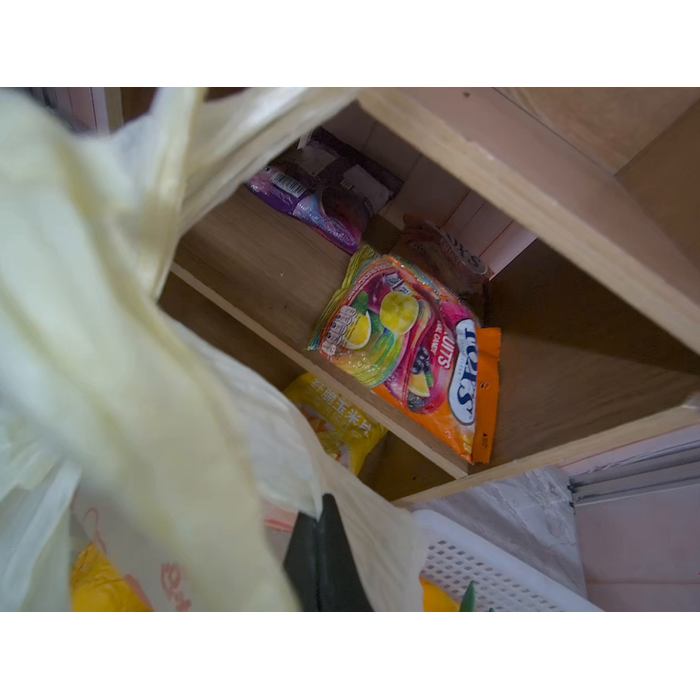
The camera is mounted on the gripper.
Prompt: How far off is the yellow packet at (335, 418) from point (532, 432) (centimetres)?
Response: 20.2 centimeters

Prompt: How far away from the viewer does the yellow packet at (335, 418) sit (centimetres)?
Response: 35.2 centimeters

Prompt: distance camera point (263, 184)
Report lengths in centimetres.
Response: 28.8 centimeters

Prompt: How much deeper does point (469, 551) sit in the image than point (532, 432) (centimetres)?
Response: 8.4 centimeters

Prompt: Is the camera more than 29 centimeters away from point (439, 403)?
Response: No

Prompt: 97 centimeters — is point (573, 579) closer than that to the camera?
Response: Yes

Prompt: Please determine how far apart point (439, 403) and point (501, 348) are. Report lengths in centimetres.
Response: 10.7 centimeters

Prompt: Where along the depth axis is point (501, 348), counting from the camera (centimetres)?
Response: 29.0 centimeters

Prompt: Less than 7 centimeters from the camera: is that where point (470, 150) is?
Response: No

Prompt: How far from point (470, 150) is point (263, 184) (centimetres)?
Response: 23.9 centimeters

